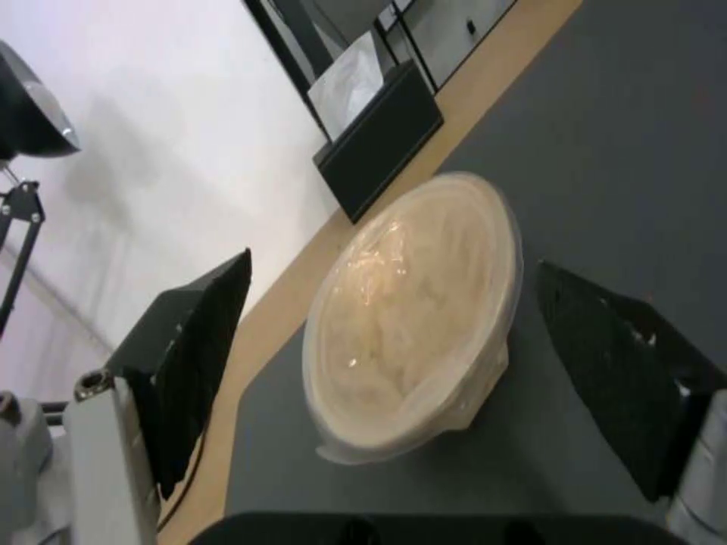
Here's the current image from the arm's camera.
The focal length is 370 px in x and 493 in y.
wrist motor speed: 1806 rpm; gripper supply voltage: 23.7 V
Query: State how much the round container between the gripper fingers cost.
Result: Can't tell from the photo.
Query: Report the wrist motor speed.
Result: 1806 rpm.
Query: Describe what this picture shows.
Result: A beige bowl with a clear, shiny cover sits tilted in view on a dark grey surface between two black gripper fingers, with a black box holding white tissue-like material and a black lamp in the background.
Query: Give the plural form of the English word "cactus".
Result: The plural of "cactus" is "cacti", although "cactuses" is also accepted.
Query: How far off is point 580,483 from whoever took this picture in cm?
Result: Point 580,483 sits about 16.8 centimeters away.
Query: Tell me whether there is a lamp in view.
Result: Yes, part of a black lamp is visible at the left edge.
